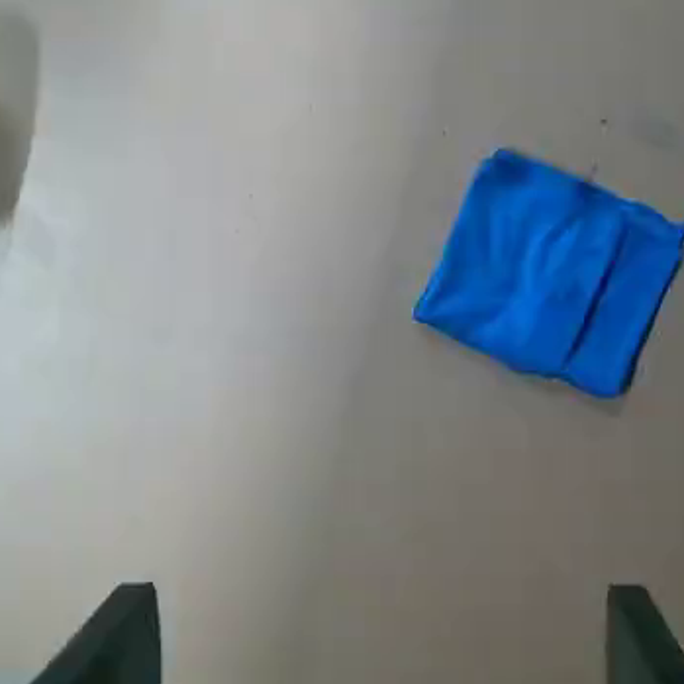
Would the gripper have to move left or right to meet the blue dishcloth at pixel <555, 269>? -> right
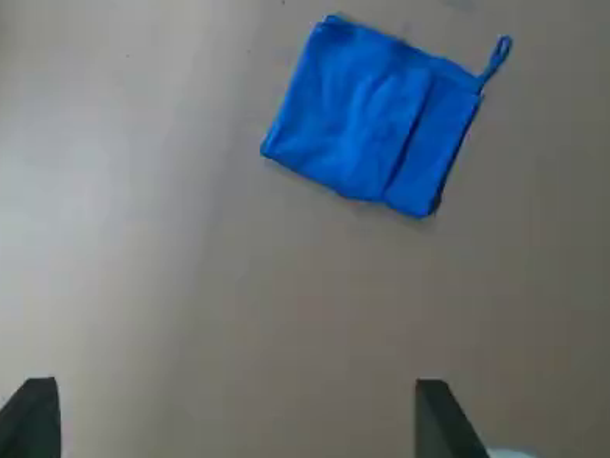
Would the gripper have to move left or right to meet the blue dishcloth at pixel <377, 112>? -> right
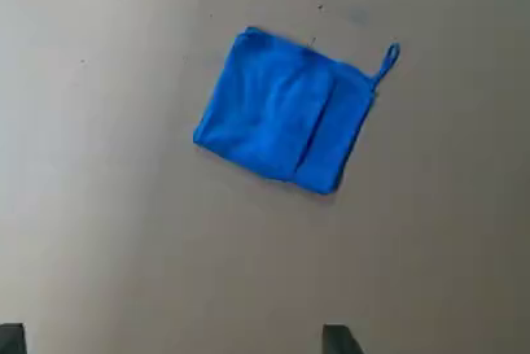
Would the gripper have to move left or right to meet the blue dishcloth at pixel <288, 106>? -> right
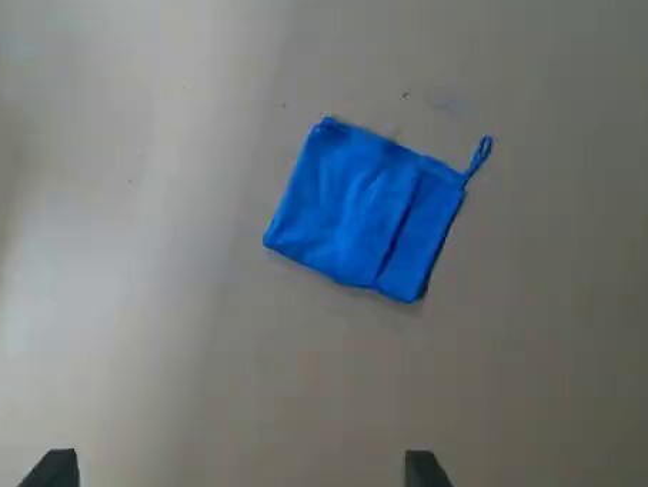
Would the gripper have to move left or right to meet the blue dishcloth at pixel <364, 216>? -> right
